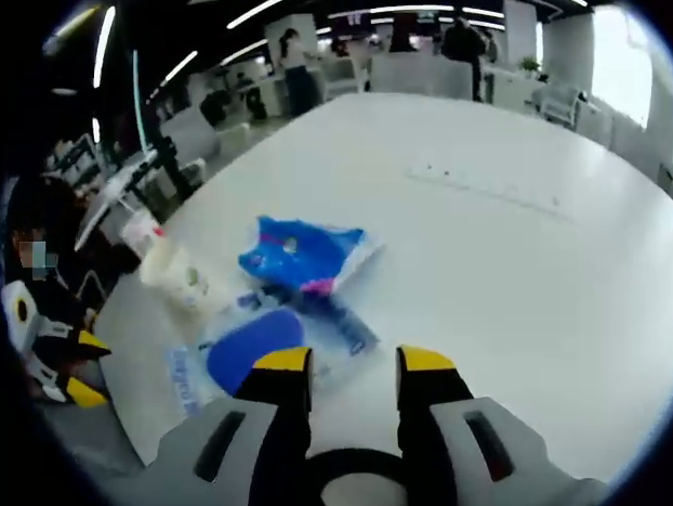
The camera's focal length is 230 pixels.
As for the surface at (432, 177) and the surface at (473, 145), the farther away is the surface at (473, 145).
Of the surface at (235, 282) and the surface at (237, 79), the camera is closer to the surface at (235, 282).
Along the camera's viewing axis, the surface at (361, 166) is 37.5 cm out.
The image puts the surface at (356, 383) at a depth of 16.8 cm.
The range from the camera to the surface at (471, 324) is 17.6 cm.
